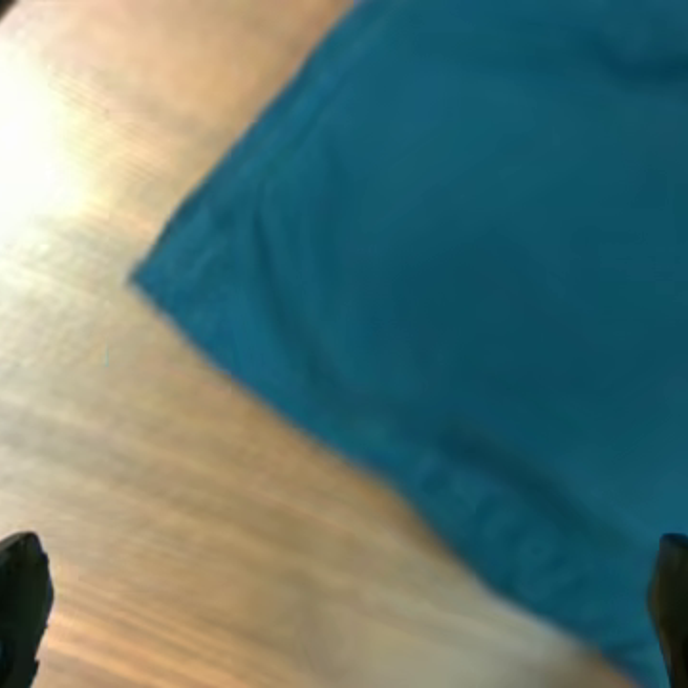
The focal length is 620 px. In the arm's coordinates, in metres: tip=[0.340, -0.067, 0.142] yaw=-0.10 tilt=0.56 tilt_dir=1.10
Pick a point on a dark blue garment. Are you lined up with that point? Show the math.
Dark blue garment: at (547, 257)
Where the gripper would land: (266, 451)
Gap right in the picture ≈ 0.122 m
Gap up in the picture ≈ 0.085 m
Picture right, in the arm's axes = (cos(yaw), sin(yaw)) = (cos(-0.10), sin(-0.10)) = (0.995, -0.100)
Picture up, in the arm's axes = (-sin(yaw), cos(yaw)) = (0.100, 0.995)
Move = gap right × picture right + gap up × picture up = 0.122 × (0.995, -0.100) + 0.085 × (0.100, 0.995) = (0.130, 0.072) m
Target = tip + move = (0.340, -0.067) + (0.130, 0.072) = (0.470, 0.005) m
Distance to move = √(0.130² + 0.072²) = 0.149 m
Lined up (within 0.02 m)? 0.149 ≥ 0.02, so no
